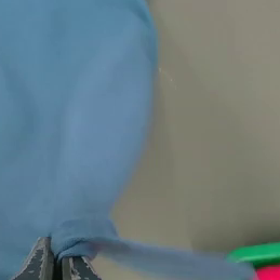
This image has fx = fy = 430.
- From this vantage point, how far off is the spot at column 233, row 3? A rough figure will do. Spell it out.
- fifty centimetres
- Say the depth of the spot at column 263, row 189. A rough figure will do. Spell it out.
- forty-three centimetres
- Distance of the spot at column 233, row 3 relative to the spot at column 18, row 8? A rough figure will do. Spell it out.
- twenty-four centimetres
